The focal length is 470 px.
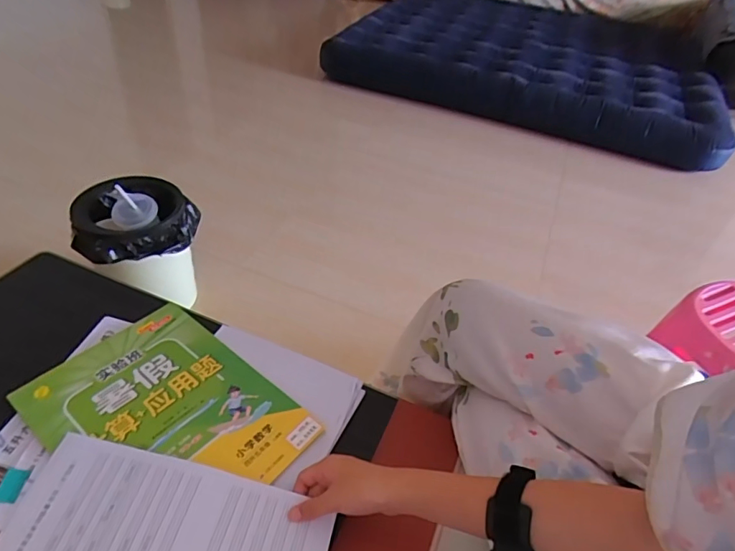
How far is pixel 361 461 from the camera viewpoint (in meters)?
0.467

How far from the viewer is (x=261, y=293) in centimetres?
120.6

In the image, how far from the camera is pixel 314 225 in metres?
1.343

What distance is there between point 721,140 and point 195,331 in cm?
200.1

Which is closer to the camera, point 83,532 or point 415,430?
point 83,532

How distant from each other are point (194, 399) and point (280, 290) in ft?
2.225

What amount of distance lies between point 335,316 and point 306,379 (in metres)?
0.615

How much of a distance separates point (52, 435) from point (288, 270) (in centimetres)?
77.9

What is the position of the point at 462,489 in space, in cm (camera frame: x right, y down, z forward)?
(8.2, 18.5, 41.1)

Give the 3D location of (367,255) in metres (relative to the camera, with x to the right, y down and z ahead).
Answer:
(-0.001, -0.056, 1.305)

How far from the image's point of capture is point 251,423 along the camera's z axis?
1.721 ft

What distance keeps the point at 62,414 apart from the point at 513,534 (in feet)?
1.545

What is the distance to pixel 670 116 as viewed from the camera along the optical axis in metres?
1.863

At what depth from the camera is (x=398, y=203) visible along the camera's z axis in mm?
1489

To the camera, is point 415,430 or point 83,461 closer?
point 83,461

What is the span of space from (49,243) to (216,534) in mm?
1124

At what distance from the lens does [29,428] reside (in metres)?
0.504

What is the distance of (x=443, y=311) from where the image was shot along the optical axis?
557mm

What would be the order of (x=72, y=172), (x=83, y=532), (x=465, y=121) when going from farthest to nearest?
(x=465, y=121)
(x=72, y=172)
(x=83, y=532)

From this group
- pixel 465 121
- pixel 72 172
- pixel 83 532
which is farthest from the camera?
pixel 465 121

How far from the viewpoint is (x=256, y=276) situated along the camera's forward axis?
122.7 cm

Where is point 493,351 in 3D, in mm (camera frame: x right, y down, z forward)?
(134, 81, 504)

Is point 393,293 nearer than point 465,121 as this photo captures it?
Yes
